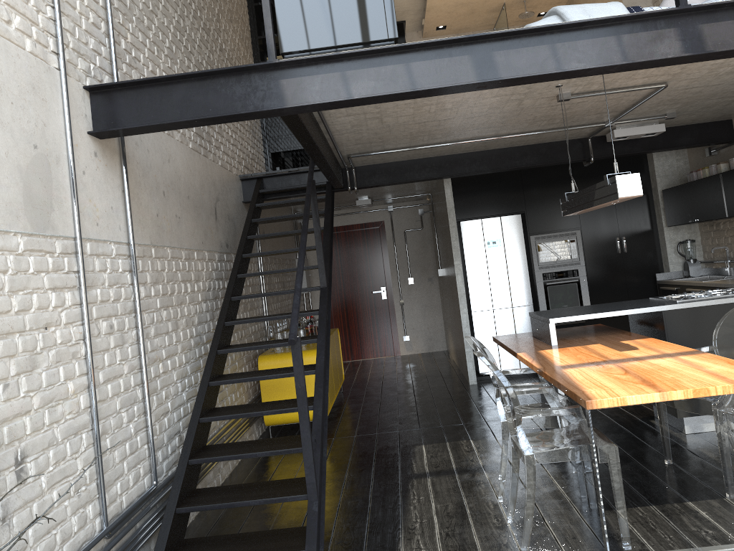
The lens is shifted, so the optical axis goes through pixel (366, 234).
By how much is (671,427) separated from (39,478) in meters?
4.21

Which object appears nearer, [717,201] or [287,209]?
[717,201]

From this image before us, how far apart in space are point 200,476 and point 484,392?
136 inches

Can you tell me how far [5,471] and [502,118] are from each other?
4.01 metres

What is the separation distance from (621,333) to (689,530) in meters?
1.85

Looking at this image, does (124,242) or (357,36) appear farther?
(124,242)

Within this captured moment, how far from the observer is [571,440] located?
10.3 ft

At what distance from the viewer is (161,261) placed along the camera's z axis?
396 centimetres

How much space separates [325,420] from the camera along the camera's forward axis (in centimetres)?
374

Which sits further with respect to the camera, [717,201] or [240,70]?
[717,201]

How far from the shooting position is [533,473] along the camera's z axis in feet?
9.85

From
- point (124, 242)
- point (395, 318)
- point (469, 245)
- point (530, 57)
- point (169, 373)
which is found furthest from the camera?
point (395, 318)

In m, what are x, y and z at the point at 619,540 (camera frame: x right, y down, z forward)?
(1.20, 1.46, 3.02)

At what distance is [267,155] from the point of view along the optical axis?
25.9 ft

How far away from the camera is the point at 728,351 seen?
3.92m

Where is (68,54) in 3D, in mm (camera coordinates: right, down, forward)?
(-1438, -866, 3055)

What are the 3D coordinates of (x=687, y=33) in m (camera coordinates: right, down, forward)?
(1.57, -0.98, 3.11)

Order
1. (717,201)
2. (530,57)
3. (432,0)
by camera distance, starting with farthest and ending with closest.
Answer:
1. (432,0)
2. (717,201)
3. (530,57)

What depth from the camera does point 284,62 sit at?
124 inches

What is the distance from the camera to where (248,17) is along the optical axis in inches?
313

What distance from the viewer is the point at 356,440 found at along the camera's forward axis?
17.8 ft

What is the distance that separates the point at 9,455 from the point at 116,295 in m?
1.11

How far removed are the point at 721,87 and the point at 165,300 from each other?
430 cm
